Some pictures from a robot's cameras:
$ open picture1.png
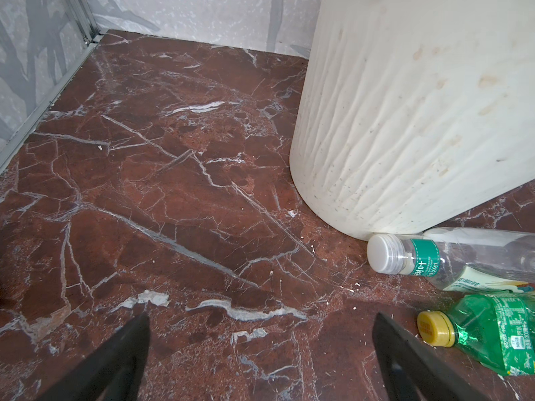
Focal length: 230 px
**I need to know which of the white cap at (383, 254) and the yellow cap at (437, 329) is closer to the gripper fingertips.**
That's the white cap.

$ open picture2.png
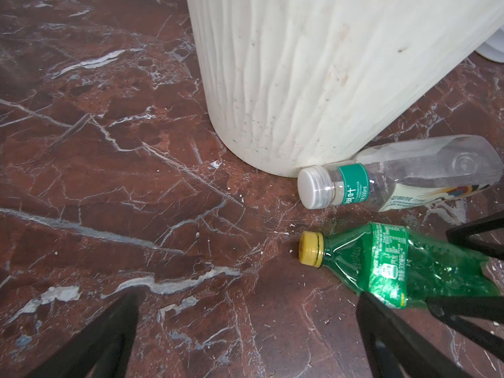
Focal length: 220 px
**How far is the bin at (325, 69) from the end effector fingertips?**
Close to 4.8 inches.

